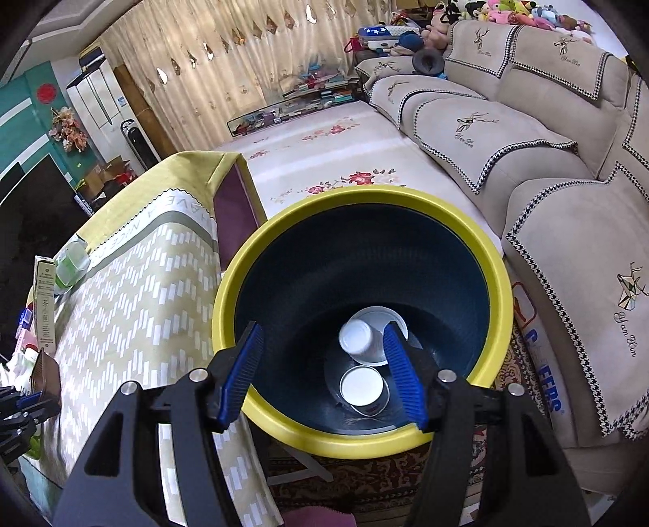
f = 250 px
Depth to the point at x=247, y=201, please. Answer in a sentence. The camera is 19.6 in from the point at x=247, y=201.
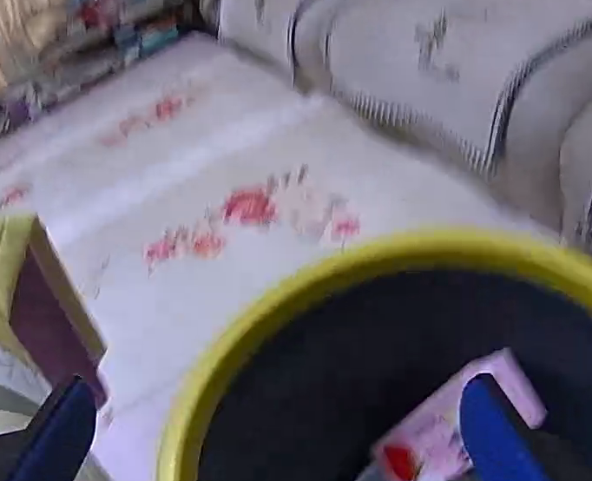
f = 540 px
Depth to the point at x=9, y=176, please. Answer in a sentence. The camera is 67.1 in from the point at x=9, y=176.
